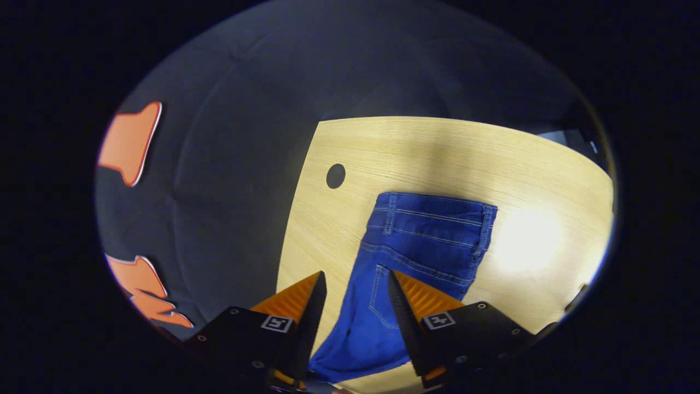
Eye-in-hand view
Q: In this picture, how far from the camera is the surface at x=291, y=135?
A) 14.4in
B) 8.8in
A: A
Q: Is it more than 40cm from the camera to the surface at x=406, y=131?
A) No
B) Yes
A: A
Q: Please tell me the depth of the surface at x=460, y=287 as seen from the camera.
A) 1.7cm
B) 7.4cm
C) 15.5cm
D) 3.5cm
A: C
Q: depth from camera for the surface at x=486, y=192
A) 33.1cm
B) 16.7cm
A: B
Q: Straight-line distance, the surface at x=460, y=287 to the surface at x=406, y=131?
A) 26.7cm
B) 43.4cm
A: A
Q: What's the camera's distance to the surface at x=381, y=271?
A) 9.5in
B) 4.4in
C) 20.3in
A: A
